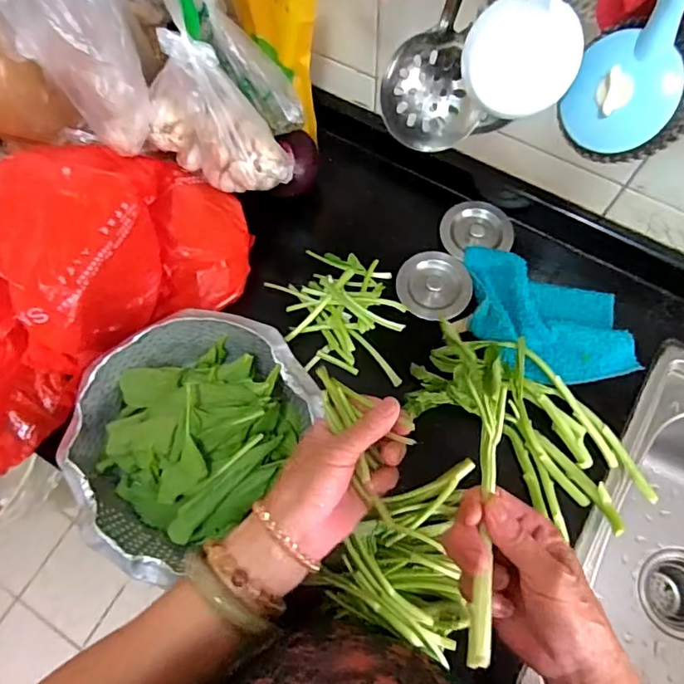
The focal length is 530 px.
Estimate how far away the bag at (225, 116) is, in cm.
50.4
